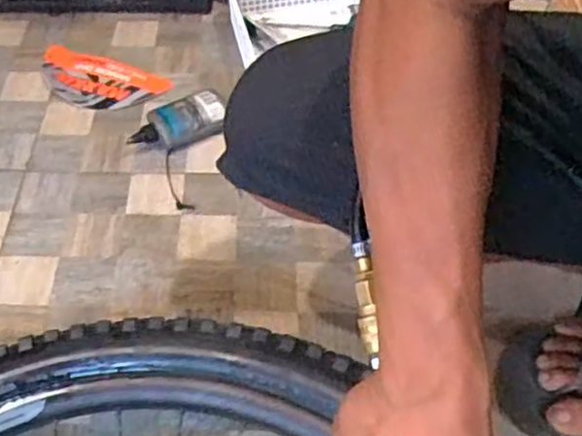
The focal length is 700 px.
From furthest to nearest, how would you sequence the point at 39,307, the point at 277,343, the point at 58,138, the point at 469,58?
the point at 58,138 → the point at 39,307 → the point at 277,343 → the point at 469,58

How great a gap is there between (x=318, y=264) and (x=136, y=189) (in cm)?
23.3

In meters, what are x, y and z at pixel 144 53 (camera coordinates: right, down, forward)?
(-0.215, -0.240, 1.012)

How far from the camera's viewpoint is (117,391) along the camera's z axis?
58.0 centimetres

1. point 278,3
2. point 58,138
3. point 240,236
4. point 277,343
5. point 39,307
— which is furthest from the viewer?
point 278,3

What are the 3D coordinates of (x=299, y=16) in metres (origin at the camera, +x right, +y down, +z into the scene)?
(0.011, -0.303, 1.070)

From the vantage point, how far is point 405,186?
1.275ft

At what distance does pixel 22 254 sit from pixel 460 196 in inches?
21.04

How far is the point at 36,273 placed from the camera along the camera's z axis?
73.7 centimetres

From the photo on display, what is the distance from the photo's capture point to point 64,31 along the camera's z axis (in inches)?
40.65

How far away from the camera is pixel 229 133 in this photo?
1.734 ft

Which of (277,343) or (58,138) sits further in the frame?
(58,138)

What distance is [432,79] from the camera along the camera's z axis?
0.371 meters

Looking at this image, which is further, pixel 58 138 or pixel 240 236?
pixel 58 138

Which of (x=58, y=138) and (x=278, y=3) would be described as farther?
(x=278, y=3)

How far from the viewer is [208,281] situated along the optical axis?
747mm

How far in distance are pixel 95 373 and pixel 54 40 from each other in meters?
0.616

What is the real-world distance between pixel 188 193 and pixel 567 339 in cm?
42.8

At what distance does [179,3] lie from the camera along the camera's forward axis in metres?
1.094

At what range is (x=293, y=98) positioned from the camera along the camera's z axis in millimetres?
508

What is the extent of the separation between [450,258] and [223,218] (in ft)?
1.484

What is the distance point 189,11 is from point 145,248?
0.495 m

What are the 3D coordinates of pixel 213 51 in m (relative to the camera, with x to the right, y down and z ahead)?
(-0.115, -0.243, 1.026)
